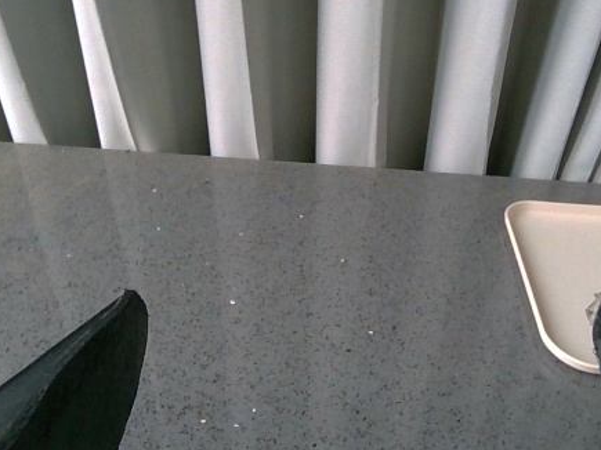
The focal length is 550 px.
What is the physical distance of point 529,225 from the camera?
21.94 inches

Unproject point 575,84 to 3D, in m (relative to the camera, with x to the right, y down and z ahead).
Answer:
(0.287, -0.146, 0.558)

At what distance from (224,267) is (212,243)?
0.04 metres

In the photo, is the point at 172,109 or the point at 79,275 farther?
the point at 172,109

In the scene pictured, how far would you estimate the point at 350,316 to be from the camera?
0.45m

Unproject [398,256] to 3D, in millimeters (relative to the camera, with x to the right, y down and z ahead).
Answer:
(92, 29, 514)

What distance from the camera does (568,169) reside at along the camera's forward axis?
634 millimetres

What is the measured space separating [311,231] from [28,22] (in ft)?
1.30

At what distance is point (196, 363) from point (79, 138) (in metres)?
0.44

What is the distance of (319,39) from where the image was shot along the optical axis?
58.0 cm

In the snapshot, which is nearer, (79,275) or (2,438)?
(2,438)

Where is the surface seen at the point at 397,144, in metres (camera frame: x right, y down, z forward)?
(0.117, -0.098, 0.662)

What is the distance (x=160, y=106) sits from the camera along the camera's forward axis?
66.5cm

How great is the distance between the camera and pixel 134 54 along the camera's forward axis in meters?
0.61

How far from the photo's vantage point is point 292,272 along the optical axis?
1.620 ft

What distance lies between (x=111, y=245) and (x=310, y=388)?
0.819ft

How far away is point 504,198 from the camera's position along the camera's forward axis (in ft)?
1.99

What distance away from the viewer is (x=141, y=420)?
0.37 meters

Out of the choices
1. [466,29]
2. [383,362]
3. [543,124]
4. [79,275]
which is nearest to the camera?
[383,362]

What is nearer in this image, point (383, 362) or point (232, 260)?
point (383, 362)

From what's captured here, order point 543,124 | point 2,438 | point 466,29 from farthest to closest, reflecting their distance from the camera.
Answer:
1. point 543,124
2. point 466,29
3. point 2,438

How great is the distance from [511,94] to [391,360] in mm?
368

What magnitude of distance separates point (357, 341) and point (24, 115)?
19.96 inches
